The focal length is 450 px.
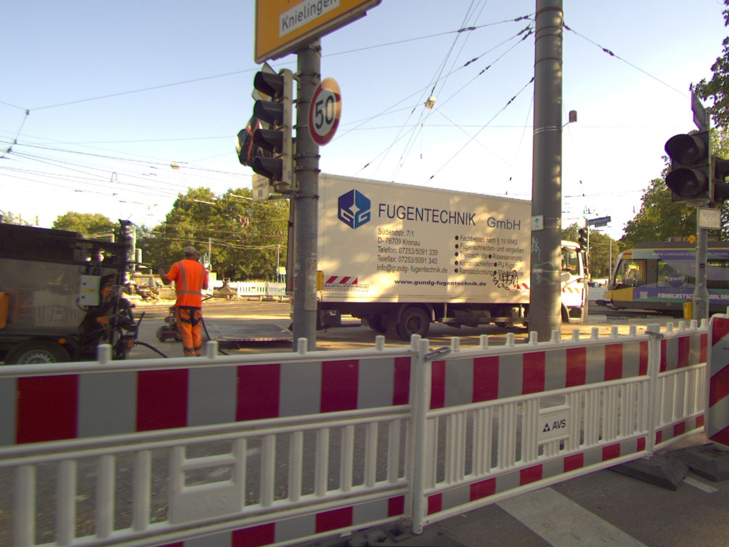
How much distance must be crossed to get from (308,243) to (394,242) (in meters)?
5.27

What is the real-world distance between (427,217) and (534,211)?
2332 mm

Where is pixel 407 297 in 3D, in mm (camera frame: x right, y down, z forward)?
(972, 511, 9984)

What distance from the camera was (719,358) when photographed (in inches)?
138

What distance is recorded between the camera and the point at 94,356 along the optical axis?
6.11 m

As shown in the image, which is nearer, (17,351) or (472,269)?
(17,351)

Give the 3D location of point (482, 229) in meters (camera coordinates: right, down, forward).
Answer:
(2.87, -1.01, 10.72)

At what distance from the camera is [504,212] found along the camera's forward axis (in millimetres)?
10935

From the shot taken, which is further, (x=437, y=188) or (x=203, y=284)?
(x=437, y=188)

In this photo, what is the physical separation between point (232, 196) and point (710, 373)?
7877 centimetres

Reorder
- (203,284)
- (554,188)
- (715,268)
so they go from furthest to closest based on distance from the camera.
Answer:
(715,268) > (554,188) > (203,284)

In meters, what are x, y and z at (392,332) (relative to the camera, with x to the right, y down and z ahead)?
(0.64, 1.28, 10.22)

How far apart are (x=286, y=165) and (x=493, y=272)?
7386mm

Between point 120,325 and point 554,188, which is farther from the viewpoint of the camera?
point 554,188

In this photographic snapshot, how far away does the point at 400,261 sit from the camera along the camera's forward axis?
9891 mm

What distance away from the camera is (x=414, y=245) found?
32.8ft

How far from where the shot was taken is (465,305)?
1082cm

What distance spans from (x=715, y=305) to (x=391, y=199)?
17620 mm

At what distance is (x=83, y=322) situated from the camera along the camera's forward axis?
609 centimetres

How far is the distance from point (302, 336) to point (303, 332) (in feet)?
0.10

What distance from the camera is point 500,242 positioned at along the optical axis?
1092 centimetres

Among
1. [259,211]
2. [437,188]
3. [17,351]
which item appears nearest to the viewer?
[17,351]

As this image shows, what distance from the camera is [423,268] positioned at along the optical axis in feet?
33.1
